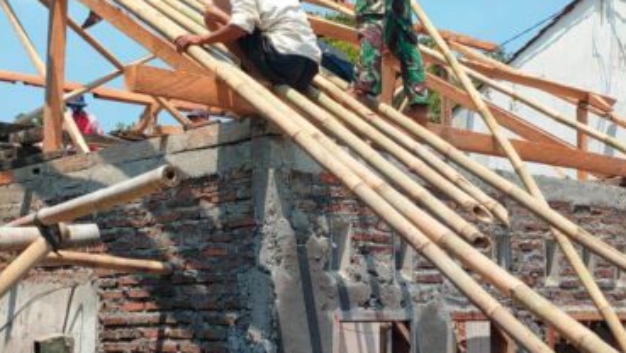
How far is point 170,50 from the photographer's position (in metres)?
5.33

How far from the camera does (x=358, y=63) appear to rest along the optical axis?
5.49 meters

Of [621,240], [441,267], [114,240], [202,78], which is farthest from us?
[621,240]

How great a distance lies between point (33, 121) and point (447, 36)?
12.8ft

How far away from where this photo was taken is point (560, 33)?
13399 mm

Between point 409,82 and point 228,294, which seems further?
point 409,82

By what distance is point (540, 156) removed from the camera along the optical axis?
20.6 ft

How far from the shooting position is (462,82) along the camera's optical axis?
19.3ft

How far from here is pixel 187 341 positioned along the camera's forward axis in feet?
16.9

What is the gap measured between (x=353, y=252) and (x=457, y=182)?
1212mm

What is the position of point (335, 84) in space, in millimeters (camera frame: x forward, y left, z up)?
(5605, -128, 538)

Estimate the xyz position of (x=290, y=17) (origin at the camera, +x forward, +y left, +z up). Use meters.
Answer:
(5.06, 0.12, 0.83)

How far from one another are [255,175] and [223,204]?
0.28m

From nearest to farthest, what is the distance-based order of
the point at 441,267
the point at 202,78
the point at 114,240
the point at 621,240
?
the point at 441,267 → the point at 202,78 → the point at 114,240 → the point at 621,240

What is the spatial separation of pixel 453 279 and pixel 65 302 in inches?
137

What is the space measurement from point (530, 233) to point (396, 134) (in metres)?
2.07

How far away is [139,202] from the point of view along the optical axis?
5.66 metres

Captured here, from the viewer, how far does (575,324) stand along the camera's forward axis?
3.06m

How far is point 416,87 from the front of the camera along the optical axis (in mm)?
5902

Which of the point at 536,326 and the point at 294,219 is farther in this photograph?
the point at 536,326

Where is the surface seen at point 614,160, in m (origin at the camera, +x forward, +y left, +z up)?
(6.95, -2.18, 0.12)

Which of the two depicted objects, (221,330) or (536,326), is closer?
(221,330)

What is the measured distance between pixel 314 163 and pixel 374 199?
4.64 feet
